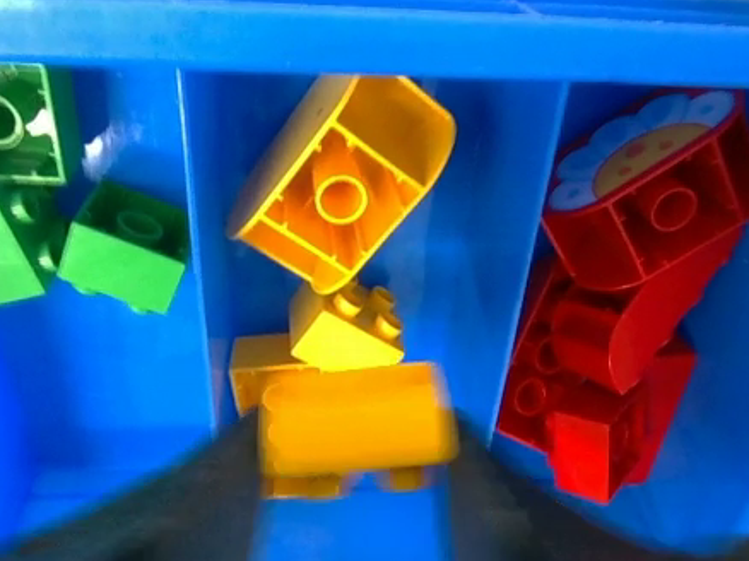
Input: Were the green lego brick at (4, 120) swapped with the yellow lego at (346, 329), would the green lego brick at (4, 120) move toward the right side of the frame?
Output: yes
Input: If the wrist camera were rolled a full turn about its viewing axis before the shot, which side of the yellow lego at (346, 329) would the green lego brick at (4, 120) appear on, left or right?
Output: left
